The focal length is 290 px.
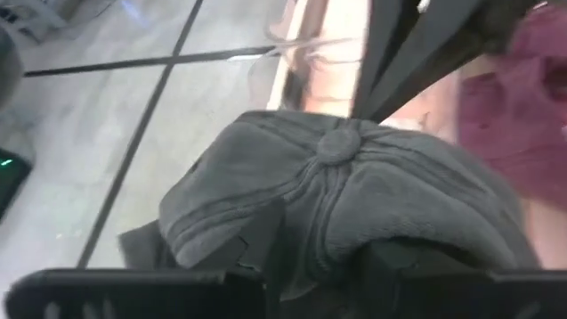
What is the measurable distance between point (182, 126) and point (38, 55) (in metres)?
2.250

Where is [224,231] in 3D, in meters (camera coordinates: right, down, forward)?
(-0.020, 0.024, 0.096)

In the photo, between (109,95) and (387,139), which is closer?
(387,139)

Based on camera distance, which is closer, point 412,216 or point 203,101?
point 412,216

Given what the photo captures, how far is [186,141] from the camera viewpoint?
1611 millimetres

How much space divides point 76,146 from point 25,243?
0.659m

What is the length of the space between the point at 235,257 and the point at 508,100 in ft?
0.786

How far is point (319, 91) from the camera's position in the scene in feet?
1.163

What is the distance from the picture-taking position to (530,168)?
0.655 feet

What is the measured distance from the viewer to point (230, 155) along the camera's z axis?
4.25 inches

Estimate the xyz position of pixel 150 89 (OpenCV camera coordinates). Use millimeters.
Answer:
(-889, -468, 1933)

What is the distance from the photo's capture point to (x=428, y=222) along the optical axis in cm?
7.3

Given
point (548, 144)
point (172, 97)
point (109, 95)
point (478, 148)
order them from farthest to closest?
point (109, 95) → point (172, 97) → point (478, 148) → point (548, 144)

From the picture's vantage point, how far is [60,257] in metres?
1.593

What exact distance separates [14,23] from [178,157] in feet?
8.533

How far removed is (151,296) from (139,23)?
2839 millimetres

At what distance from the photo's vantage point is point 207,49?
74.58 inches

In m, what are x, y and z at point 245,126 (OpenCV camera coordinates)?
(-0.015, -0.013, 0.113)

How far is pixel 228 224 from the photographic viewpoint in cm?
9.7

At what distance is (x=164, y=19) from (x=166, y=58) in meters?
0.470

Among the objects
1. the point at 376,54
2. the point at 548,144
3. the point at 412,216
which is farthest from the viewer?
the point at 548,144

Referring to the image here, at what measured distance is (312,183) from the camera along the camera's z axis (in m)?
0.094

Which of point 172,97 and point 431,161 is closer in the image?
point 431,161
